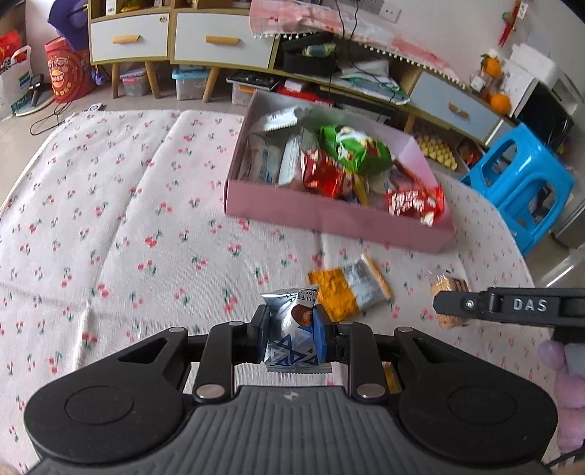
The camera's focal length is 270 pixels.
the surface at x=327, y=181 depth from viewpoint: 249 mm
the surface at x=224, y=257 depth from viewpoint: 225 mm
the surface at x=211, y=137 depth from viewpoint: 312 mm
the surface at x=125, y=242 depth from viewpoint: 209 mm
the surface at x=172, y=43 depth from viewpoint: 696 mm
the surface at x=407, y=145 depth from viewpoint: 376 mm
